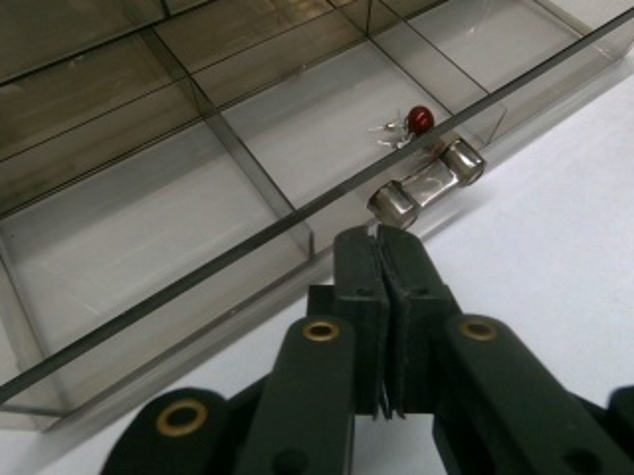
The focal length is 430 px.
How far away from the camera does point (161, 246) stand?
0.420ft

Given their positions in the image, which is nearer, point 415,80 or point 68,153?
point 68,153

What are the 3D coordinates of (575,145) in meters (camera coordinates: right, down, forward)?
(0.088, -0.031, 0.144)

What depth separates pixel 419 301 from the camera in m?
0.068

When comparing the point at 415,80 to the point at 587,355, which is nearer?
the point at 587,355

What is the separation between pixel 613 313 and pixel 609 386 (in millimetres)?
21

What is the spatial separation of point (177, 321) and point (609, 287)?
0.117 m

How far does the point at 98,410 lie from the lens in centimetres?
10.7

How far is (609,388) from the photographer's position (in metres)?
0.106

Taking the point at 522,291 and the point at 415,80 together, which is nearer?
the point at 522,291

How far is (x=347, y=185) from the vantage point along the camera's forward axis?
0.103m

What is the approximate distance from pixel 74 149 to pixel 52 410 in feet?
0.254

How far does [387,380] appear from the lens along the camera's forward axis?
74mm

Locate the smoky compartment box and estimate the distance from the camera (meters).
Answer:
(153,198), 0.136 meters

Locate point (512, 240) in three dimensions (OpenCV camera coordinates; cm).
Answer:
(5.9, 0.1, 12.7)

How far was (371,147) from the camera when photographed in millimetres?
144

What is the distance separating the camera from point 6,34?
100 millimetres

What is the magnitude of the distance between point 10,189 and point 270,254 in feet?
0.287
